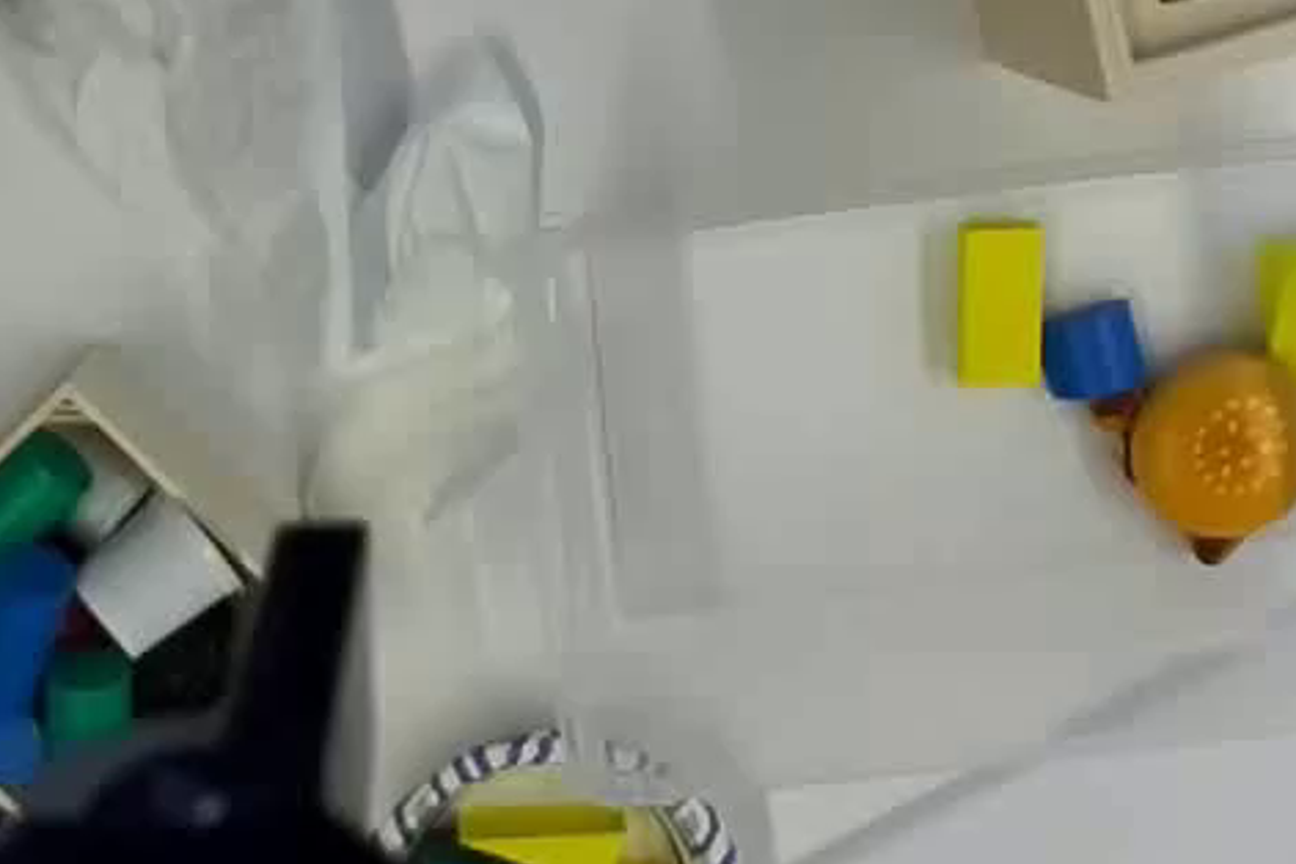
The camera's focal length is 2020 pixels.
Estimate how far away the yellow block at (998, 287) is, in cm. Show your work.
Real span: about 6.1 cm
Edge pixels: (998, 224), (998, 386)
Span in pixels = 386 - 224 = 162 px
Distance from the camera = focal length * real span / span in pixels = 2020 * 6.1 / 162 = 76.1 cm
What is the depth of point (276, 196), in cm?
68.7
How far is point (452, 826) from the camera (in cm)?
78.2
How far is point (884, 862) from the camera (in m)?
0.813
